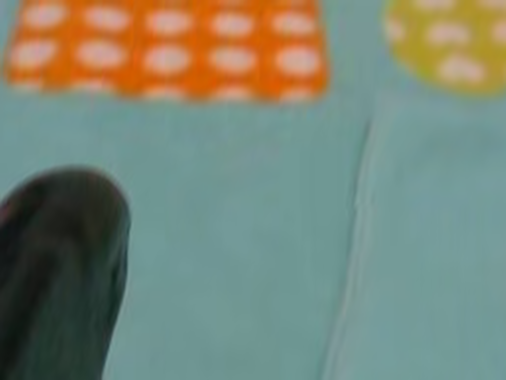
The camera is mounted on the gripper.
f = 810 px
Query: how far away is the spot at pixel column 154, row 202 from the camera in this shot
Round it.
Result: 0.27 meters
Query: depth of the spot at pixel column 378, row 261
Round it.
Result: 0.25 meters
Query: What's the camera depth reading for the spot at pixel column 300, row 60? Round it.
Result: 0.33 meters
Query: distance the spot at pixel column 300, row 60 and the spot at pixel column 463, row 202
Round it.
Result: 0.10 meters
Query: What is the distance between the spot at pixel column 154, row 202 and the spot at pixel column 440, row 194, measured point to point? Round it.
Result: 0.10 meters
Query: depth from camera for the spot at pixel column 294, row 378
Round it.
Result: 0.22 meters
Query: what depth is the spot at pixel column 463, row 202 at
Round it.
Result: 0.27 meters
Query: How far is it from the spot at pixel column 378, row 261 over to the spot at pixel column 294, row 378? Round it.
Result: 0.05 meters
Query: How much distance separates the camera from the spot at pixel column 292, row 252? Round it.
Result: 0.26 meters
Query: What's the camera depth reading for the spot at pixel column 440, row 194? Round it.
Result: 0.28 meters
